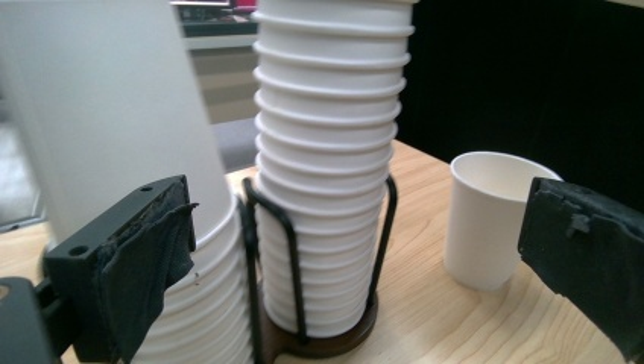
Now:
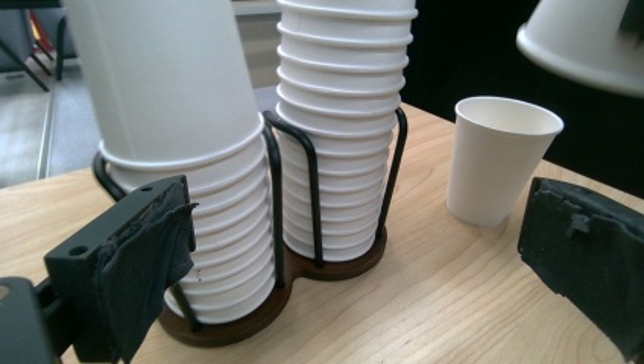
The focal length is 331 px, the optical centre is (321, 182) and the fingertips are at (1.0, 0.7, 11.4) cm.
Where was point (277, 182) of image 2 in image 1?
[251, 265]
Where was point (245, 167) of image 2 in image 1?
[217, 256]
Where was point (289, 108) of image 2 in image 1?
[269, 165]
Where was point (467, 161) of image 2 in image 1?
[463, 224]
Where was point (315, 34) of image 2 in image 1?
[298, 84]
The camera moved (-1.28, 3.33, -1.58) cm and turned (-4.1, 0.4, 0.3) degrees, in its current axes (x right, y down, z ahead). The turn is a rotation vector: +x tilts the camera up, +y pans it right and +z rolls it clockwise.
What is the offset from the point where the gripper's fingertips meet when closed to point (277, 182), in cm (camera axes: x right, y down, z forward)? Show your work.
Same point in image 1: (251, 265)
Lens distortion: small
Corrected for the turn = (251, 265) rotated by (4.1, -0.4, -0.3) degrees = (250, 241)
Shift in y = 241 - 182 = 59 px
Pixels from centre = 241 - 182 = 59 px
Depth = (focal length * move down - pixels from centre * move ahead) / shift = (331 * 3.33 - 59 * (-1.58)) / 59 = (1102.23 - (-93.22)) / 59 = 1195.45 / 59 = 20.3 cm
Right of the camera = (x - centre x) * depth / focal length = (277 - 321) * 20.3 / 331 = -2.7 cm
Down from the camera = (y - centre y) * depth / focal length = (182 - 182) * 20.3 / 331 = 0.0 cm
Offset = (right, down, depth) - fingertips = (-2.7, 0.0, 20.3) - (1.0, 0.7, 11.4) = (-3.7, -0.7, 8.9) cm
Between the fingers? no
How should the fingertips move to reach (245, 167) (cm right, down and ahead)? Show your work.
Same point in image 1: (217, 256)
Lens distortion: small
Corrected for the turn = (217, 256) rotated by (4.1, -0.4, -0.3) degrees = (216, 232)
Shift in y = 232 - 167 = 65 px
Pixels from centre = 232 - 182 = 50 px
Depth = (focal length * move down - pixels from centre * move ahead) / shift = (331 * 3.33 - 50 * (-1.58)) / 65 = (1102.23 - (-79)) / 65 = 1181.23 / 65 = 18.2 cm
Right of the camera = (x - centre x) * depth / focal length = (245 - 321) * 18.2 / 331 = -4.2 cm
Down from the camera = (y - centre y) * depth / focal length = (167 - 182) * 18.2 / 331 = -0.8 cm
Offset = (right, down, depth) - fingertips = (-4.2, -0.8, 18.2) - (1.0, 0.7, 11.4) = (-5.2, -1.5, 6.8) cm
Between the fingers? no
